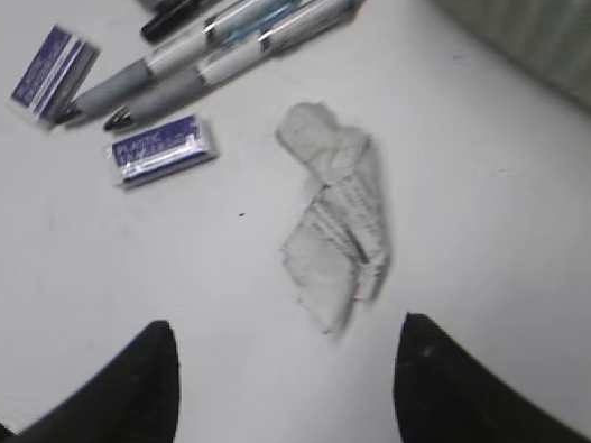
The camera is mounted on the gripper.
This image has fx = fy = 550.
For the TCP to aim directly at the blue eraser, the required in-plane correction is 6 centimeters to the left and 1 centimeter up.
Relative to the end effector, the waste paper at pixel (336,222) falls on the right.
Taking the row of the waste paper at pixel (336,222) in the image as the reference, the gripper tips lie below it.
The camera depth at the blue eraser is 25 centimeters.
